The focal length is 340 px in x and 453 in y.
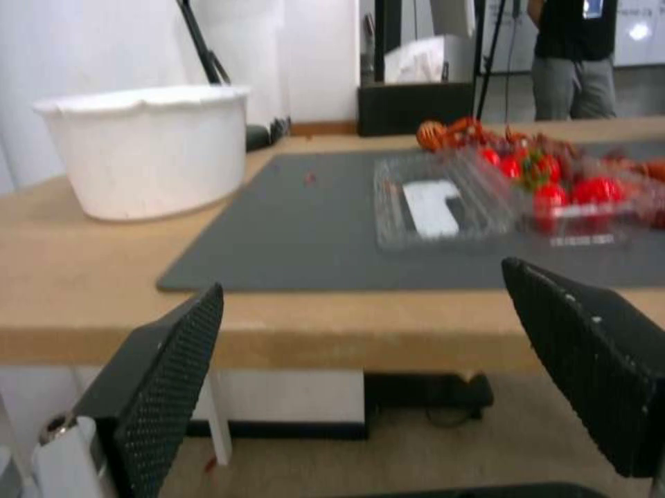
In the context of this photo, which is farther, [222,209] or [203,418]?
[203,418]

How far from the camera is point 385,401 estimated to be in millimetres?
1196

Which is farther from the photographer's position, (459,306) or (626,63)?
(626,63)

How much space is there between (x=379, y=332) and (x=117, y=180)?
0.298 m

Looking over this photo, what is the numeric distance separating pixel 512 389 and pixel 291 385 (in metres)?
0.824

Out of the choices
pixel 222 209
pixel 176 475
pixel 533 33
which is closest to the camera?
pixel 222 209

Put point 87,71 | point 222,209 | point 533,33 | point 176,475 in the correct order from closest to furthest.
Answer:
point 222,209 → point 87,71 → point 176,475 → point 533,33

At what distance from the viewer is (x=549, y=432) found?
1100mm

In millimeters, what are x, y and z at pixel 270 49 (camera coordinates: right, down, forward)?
(-142, -349, 767)

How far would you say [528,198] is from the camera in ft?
0.894

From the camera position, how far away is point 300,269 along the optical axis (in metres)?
0.257

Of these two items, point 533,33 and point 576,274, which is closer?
point 576,274

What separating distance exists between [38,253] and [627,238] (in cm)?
51.7

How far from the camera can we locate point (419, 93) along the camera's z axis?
2.218 ft

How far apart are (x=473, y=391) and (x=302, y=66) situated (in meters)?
0.987

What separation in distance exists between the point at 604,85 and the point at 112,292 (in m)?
2.277

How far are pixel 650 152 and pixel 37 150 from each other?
129.9 centimetres

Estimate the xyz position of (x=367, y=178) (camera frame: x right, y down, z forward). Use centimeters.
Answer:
(4.6, -7.4, 44.5)

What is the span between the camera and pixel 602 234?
25.5cm

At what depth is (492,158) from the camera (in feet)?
1.267

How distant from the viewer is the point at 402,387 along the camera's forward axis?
1.221 meters

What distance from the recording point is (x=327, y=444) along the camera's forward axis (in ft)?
3.635

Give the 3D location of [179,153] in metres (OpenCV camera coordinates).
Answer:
(-0.157, -0.077, 0.345)
